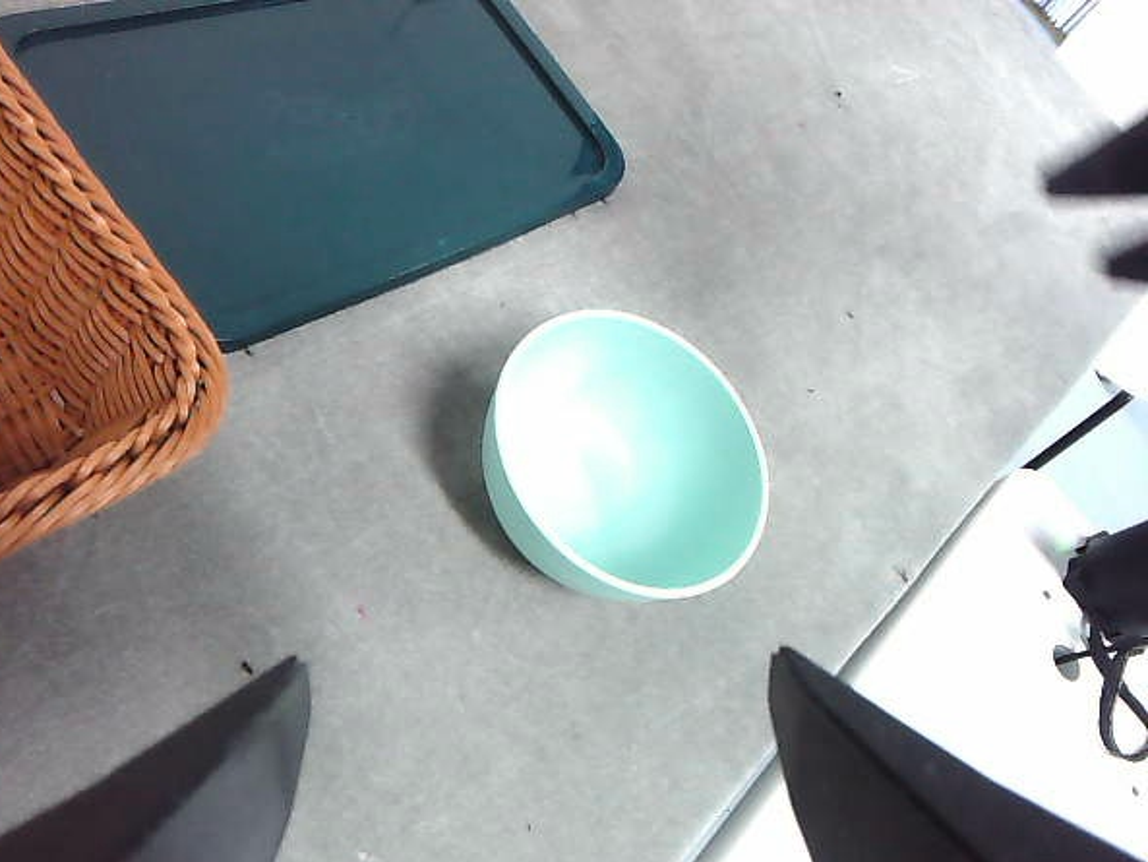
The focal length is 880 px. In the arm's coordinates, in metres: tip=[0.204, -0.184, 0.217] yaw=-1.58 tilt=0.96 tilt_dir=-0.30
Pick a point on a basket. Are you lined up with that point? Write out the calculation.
Basket: pixel (45, 330)
Spot straight below the gripper: (311, 858)
Gap right in the picture ≈ -0.112 m
Gap up in the picture ≈ 0.151 m
Picture right, in the arm's axes = (cos(yaw), sin(yaw)) = (cos(-1.58), sin(-1.58)) = (-0.009, -1.000)
Picture up, in the arm's axes = (-sin(yaw), cos(yaw)) = (1.000, -0.009)
Move = gap right * picture right + gap up * picture up = -0.112 * (-0.009, -1.000) + 0.151 * (1.000, -0.009) = (0.152, 0.111) m
New position = tip + move = (0.204, -0.184) + (0.152, 0.111) = (0.356, -0.073) m
Distance to move = sqrt(0.152^2 + 0.111^2) = 0.188 m
Lined up (within 0.02 m)? 0.188 >= 0.02, so no
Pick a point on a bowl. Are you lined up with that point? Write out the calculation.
Bowl: pixel (626, 456)
Spot straight below the gripper: (311, 858)
Gap right in the picture ≈ 0.119 m
Gap up in the picture ≈ 0.174 m
Picture right, in the arm's axes = (cos(yaw), sin(yaw)) = (cos(-1.58), sin(-1.58)) = (-0.009, -1.000)
Picture up, in the arm's axes = (-sin(yaw), cos(yaw)) = (1.000, -0.009)
Move = gap right * picture right + gap up * picture up = 0.119 * (-0.009, -1.000) + 0.174 * (1.000, -0.009) = (0.173, -0.121) m
New position = tip + move = (0.204, -0.184) + (0.173, -0.121) = (0.377, -0.305) m
Distance to move = sqrt(0.173^2 + (-0.121)^2) = 0.211 m
Lined up (within 0.02 m)? 0.211 >= 0.02, so no
